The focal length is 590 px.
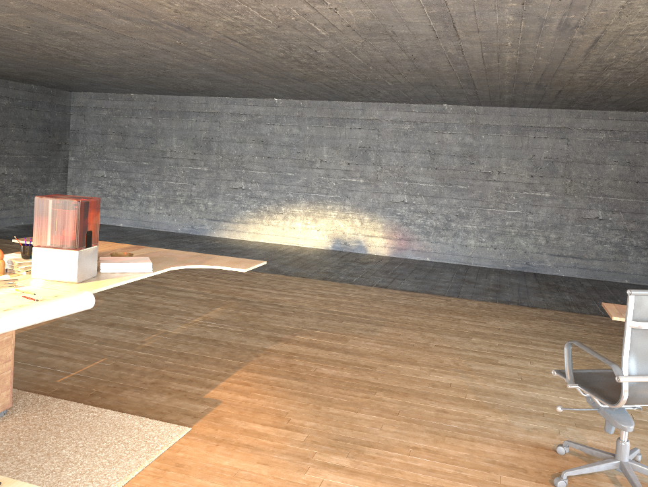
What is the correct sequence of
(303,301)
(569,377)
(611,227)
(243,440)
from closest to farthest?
(569,377) < (243,440) < (303,301) < (611,227)

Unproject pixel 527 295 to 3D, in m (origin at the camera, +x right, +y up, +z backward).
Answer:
(2.63, -0.66, -7.82)

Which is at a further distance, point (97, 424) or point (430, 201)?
point (430, 201)

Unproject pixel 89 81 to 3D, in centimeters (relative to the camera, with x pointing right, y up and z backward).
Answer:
(-384, 264, -946)

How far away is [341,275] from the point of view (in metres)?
8.27

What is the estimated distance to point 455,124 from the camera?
9632mm

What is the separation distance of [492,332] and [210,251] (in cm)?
517

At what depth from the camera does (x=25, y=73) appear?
8970 millimetres

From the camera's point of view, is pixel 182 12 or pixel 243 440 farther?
pixel 182 12

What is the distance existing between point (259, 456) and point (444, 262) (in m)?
7.29

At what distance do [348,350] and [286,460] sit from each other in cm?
182

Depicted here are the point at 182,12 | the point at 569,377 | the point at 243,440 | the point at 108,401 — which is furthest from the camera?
the point at 182,12

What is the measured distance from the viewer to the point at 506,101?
338 inches

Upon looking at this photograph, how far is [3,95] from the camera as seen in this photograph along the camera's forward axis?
10112 mm

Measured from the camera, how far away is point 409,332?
5.44m

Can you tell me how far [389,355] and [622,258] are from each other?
236 inches

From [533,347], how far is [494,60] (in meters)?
2.59

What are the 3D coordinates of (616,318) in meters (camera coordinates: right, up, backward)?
(1.62, -0.41, -3.36)

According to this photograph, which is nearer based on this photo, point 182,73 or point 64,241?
point 64,241

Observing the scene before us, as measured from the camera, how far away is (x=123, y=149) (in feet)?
37.7

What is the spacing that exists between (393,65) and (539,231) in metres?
4.65

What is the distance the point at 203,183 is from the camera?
11075 mm

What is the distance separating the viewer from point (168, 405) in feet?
11.8
